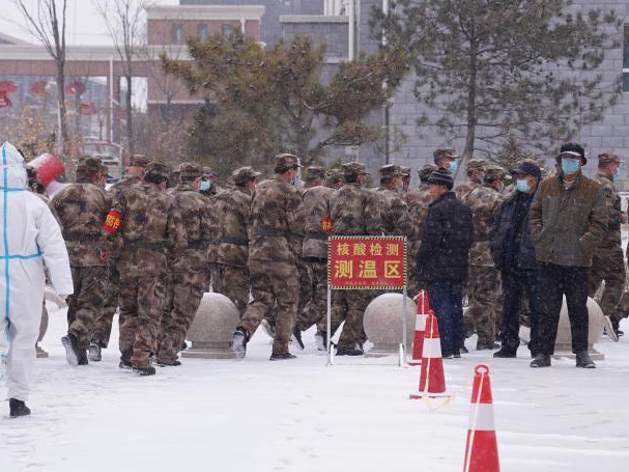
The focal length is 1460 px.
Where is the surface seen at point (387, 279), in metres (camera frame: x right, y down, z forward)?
(0.72, 0.44, 14.65)

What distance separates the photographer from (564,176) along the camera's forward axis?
1448cm

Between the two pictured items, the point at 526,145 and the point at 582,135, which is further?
the point at 582,135

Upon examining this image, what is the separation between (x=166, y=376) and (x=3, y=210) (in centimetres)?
322

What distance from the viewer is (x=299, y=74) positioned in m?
24.6

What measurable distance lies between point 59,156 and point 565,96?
10956 millimetres

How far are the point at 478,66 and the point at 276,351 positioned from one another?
12.7 metres

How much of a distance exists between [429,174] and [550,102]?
1237 cm

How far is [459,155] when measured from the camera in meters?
32.2

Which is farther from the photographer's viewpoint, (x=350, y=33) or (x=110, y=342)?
(x=350, y=33)

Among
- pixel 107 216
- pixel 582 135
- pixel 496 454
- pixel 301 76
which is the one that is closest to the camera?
pixel 496 454

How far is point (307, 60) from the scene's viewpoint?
24.6 meters

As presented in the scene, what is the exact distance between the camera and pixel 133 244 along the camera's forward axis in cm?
1422

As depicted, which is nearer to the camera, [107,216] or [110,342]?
[107,216]

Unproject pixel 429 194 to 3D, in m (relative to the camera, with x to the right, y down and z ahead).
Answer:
(1.31, -0.47, 16.78)

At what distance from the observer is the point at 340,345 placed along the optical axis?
52.1 feet

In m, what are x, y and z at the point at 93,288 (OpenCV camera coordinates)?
(-2.26, 0.54, 14.92)

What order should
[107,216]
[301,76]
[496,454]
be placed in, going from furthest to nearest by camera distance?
[301,76] → [107,216] → [496,454]

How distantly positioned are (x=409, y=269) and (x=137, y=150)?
1240 inches

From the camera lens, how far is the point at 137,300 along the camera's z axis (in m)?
14.2

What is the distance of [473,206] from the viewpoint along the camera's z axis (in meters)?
16.3

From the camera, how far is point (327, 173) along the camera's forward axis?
18947 millimetres

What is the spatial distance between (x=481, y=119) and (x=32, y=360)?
1888 centimetres
